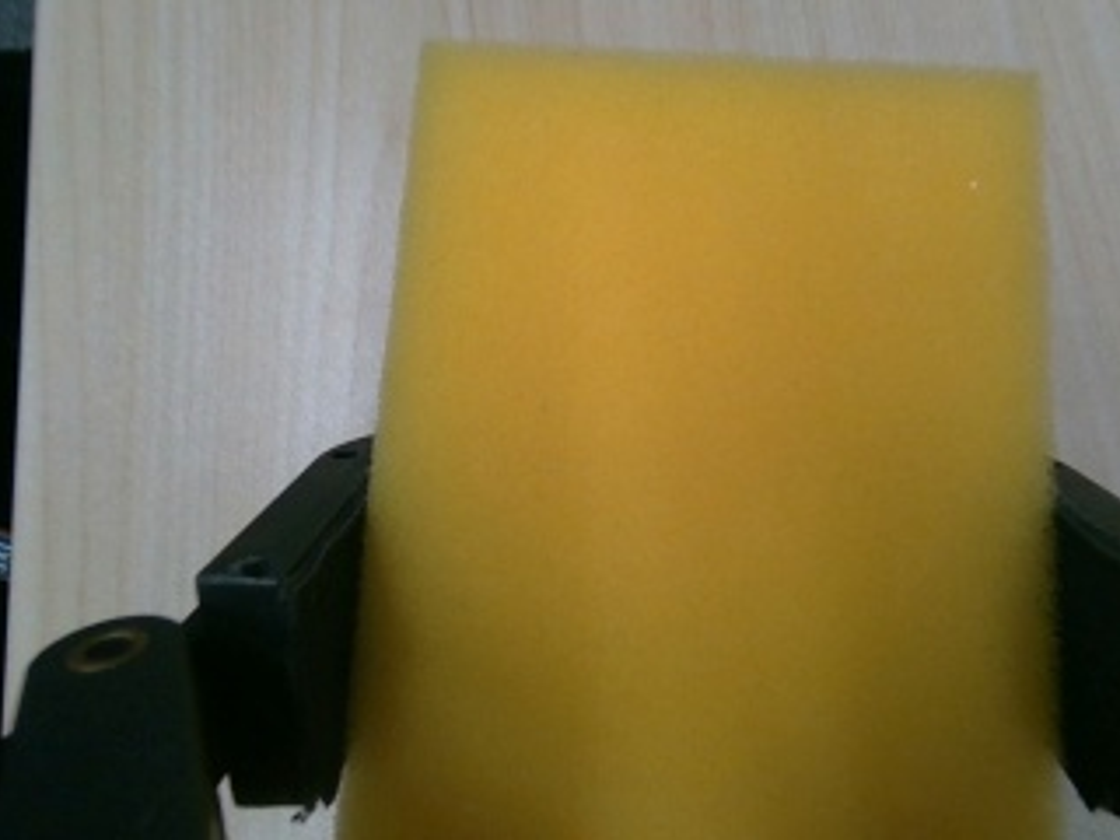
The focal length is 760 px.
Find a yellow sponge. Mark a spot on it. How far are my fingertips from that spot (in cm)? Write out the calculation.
Where the fingertips would meet: pixel (664, 463), depth ≈ 11.2 cm
Yellow sponge: pixel (705, 603), depth ≈ 6.4 cm
Forward = object depth - fingertip depth = 6.4 - 11.2 = -4.8 cm
Right of the fingertips ≈ 0.0 cm
Down from the fingertips ≈ 0.9 cm
Total distance = √(forward² + right² + down²) = √((-4.8)² + 0.0² + 0.9²) = 4.9 cm
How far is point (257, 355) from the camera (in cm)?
13.4
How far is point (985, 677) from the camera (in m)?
0.065
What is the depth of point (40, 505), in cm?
12.9
